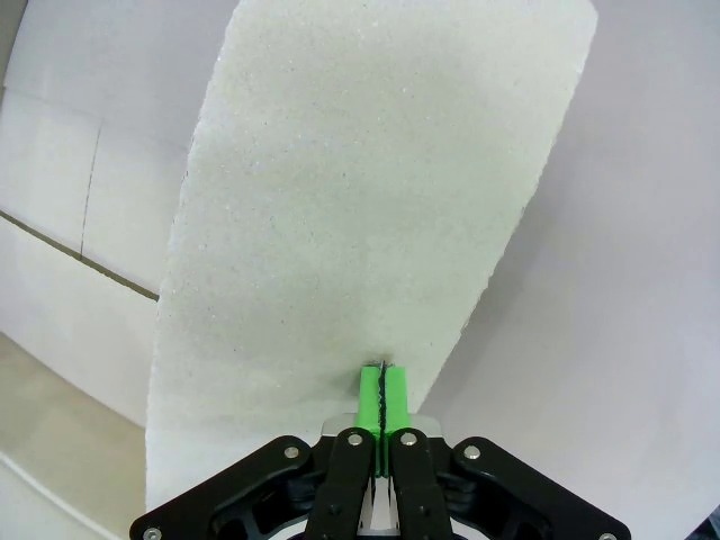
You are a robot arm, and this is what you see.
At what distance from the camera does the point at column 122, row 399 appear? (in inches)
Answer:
10 inches
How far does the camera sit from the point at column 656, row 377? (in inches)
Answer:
8 inches
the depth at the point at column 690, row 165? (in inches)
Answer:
7 inches
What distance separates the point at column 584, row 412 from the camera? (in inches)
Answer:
9 inches
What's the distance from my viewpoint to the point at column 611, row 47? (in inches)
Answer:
6 inches
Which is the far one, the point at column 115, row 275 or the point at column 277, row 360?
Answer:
the point at column 115, row 275
